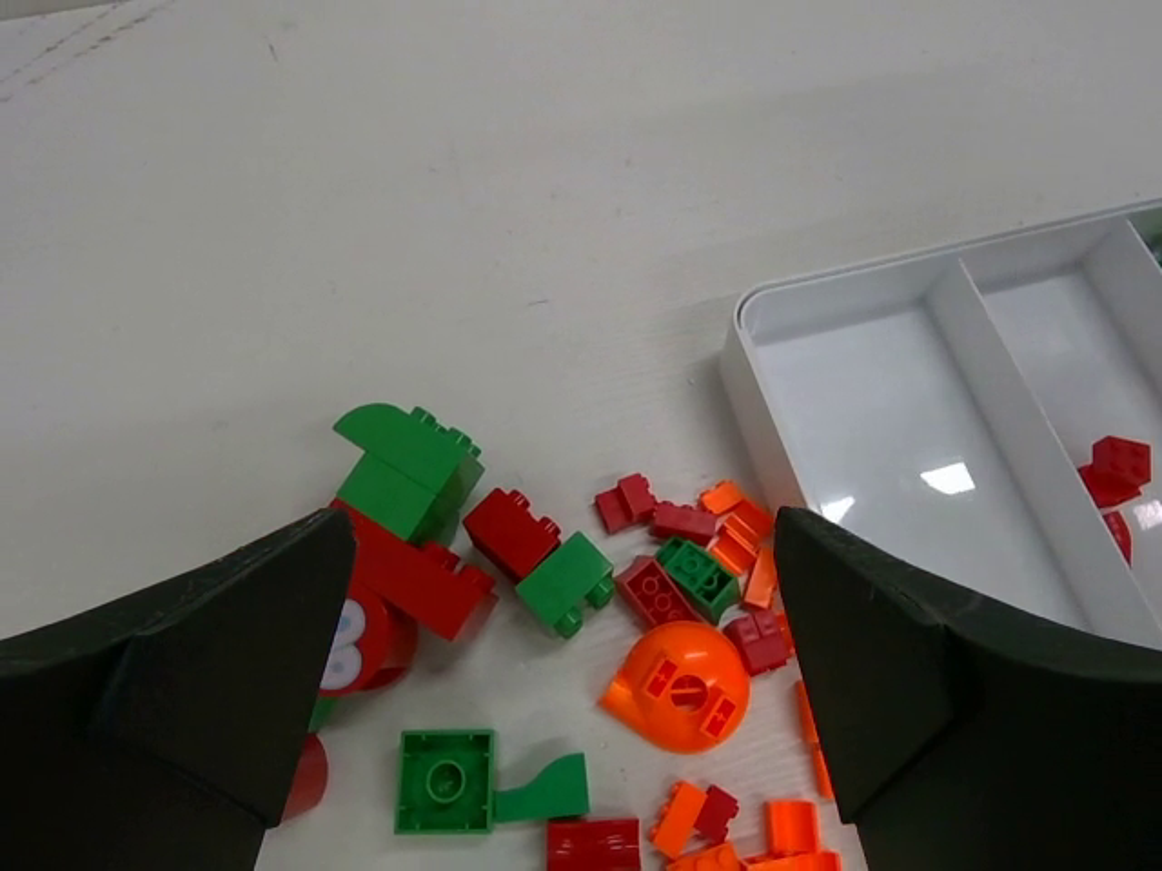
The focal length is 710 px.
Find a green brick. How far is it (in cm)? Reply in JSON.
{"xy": [574, 572], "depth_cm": 25.2}
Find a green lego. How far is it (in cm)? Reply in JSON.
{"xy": [445, 766], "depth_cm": 24.0}
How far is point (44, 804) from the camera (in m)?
0.068
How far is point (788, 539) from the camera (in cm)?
14.1
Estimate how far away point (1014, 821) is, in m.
0.070
